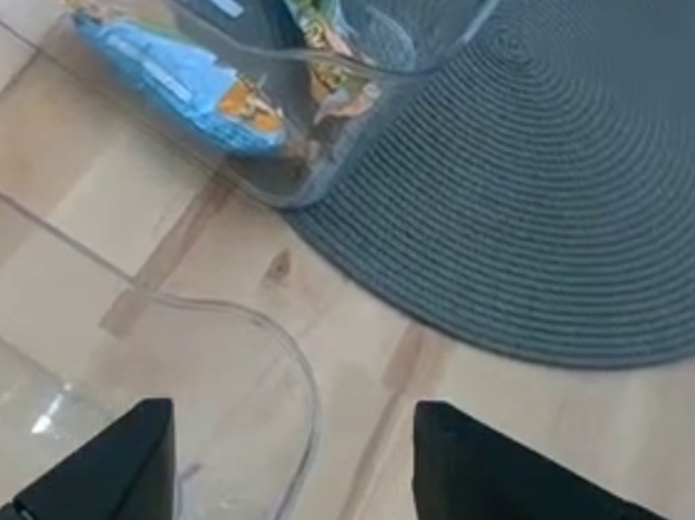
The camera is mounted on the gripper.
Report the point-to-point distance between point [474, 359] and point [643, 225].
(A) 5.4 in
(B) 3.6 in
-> (A)
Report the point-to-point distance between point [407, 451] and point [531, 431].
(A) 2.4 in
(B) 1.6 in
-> (A)
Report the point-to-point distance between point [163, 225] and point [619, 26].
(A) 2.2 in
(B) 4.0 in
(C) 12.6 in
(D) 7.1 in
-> (C)
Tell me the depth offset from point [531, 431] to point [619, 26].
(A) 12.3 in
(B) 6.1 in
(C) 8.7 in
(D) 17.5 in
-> (B)
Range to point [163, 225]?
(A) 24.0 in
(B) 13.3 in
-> (B)
